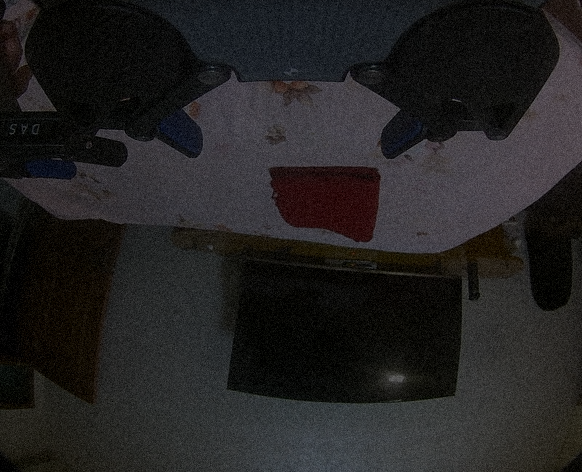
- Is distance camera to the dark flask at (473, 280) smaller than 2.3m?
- Yes.
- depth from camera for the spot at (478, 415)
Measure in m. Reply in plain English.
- About 1.19m.
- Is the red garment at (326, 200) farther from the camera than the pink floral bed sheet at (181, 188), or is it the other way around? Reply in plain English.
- The pink floral bed sheet is more distant.
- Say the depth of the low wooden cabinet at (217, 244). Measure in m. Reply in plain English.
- Roughly 1.43m.
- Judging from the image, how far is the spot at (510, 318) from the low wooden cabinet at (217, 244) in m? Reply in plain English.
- 2.13m or so.
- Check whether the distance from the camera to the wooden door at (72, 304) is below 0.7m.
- No.
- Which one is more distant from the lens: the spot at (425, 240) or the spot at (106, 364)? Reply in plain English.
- The spot at (106, 364), it's more distant.
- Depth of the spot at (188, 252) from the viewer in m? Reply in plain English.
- That's 1.66m.
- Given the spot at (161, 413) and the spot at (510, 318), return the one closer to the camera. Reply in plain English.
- The closer one is the spot at (161, 413).
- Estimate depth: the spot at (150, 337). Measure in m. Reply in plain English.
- 1.44m.
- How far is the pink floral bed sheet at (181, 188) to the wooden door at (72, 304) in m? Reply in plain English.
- About 1.54m, straight-line.
